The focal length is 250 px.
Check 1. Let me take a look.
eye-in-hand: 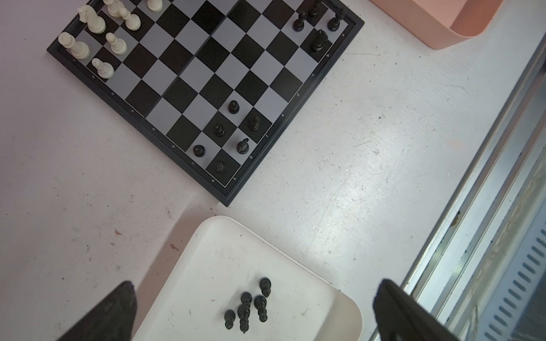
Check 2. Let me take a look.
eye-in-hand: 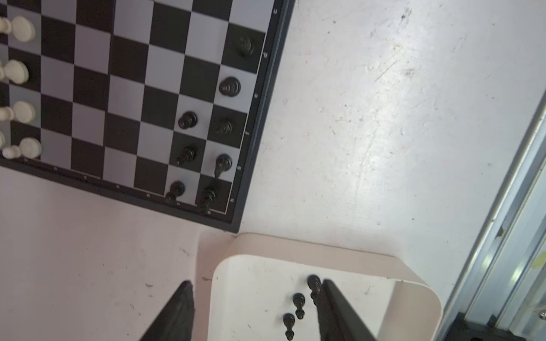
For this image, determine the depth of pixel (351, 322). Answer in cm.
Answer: approximately 7.2 cm
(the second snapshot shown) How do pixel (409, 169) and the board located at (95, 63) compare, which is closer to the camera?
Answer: the board located at (95, 63)
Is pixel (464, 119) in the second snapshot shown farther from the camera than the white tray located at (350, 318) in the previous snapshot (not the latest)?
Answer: no
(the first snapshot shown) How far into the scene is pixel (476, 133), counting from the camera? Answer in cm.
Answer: approximately 32.3 cm
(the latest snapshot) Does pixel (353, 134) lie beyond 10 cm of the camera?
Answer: yes
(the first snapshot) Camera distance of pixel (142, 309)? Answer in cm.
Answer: approximately 27.1 cm
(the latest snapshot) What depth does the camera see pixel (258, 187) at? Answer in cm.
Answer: approximately 22.9 cm
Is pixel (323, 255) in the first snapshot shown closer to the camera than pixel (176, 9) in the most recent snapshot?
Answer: no
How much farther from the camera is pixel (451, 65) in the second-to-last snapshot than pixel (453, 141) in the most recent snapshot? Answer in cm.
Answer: 10.3 cm
